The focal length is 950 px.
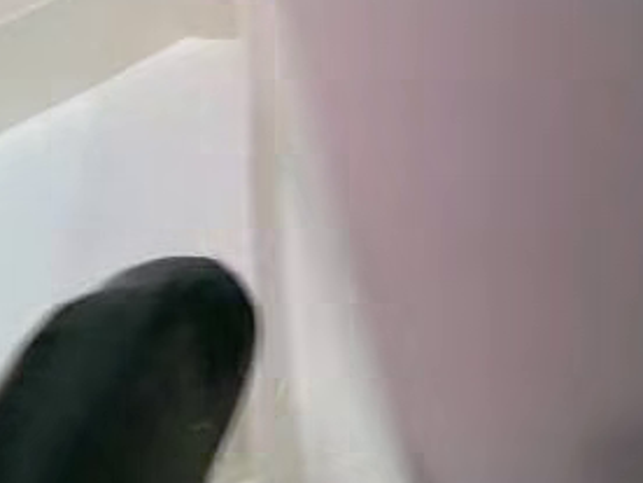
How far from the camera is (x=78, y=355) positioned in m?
0.076

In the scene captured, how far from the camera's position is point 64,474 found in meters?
0.066

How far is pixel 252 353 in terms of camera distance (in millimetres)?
98

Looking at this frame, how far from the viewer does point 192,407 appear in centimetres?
8.3

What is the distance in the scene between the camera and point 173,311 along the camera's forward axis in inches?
3.34
